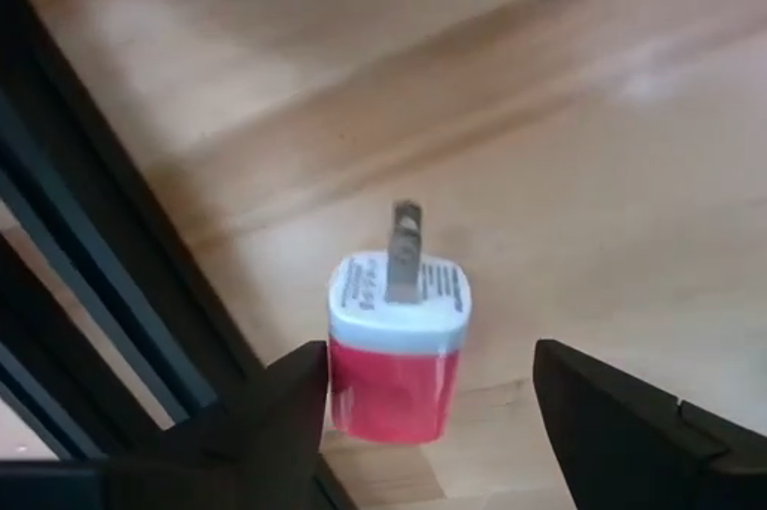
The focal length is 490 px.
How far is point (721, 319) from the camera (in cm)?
11.6
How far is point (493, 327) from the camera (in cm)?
12.9
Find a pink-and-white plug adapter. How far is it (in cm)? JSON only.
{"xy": [397, 297], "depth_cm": 10.5}
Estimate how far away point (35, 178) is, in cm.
11.1
